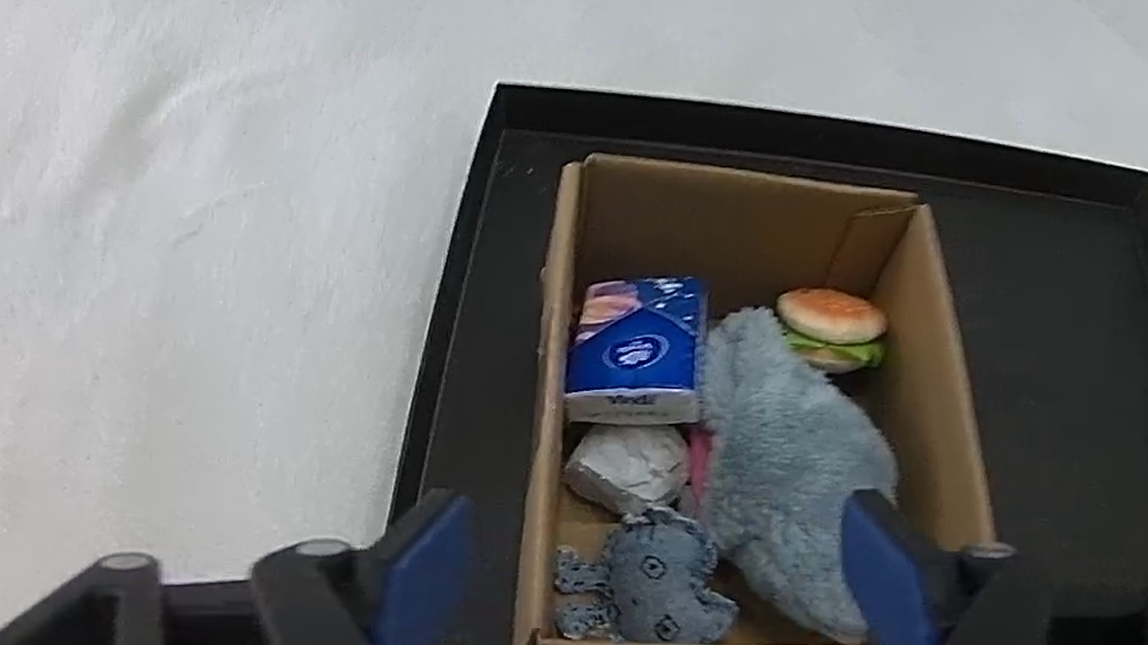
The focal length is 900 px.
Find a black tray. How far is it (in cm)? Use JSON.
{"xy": [1112, 467], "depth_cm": 37.9}
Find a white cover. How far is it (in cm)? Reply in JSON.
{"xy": [82, 212], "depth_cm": 40.7}
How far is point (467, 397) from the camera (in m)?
0.362
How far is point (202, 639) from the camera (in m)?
0.085
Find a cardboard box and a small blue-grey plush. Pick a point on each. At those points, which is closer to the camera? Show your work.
Cardboard box: at (751, 234), depth ≈ 35.2 cm
Small blue-grey plush: at (798, 445), depth ≈ 28.5 cm
Depths: 28.5 < 35.2
Answer: small blue-grey plush
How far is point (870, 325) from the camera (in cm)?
33.8
